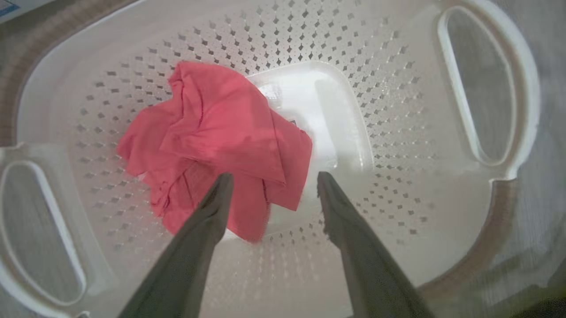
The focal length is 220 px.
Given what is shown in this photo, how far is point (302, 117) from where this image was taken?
0.266 metres

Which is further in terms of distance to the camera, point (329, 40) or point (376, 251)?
point (329, 40)

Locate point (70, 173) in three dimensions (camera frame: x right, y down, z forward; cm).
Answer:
(-17.4, 1.7, 17.2)

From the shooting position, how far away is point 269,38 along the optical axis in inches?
7.22

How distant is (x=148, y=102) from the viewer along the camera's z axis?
211mm

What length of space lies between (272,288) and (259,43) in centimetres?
21.7

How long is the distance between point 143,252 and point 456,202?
0.269 meters

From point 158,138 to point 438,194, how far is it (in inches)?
10.02

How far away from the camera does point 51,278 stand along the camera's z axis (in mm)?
140

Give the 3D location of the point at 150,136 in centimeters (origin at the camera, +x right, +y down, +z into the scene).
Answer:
(-13.2, -1.6, 21.6)

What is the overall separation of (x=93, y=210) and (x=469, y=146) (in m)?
0.296

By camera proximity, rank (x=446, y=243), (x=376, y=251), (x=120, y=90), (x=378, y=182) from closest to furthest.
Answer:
(x=376, y=251), (x=446, y=243), (x=120, y=90), (x=378, y=182)

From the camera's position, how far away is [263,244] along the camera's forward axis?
10.30 inches

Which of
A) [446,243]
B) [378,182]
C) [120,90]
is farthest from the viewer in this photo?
[378,182]

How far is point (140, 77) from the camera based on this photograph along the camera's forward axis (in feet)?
0.606

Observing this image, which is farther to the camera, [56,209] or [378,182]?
[378,182]

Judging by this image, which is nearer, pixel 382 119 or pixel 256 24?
pixel 256 24

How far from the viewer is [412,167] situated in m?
0.187

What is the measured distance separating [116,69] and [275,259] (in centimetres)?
22.8

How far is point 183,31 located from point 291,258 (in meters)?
0.228

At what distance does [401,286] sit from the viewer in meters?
0.053

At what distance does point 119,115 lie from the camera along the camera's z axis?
7.92 inches

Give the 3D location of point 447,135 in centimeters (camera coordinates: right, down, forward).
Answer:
(11.7, -1.2, 14.9)
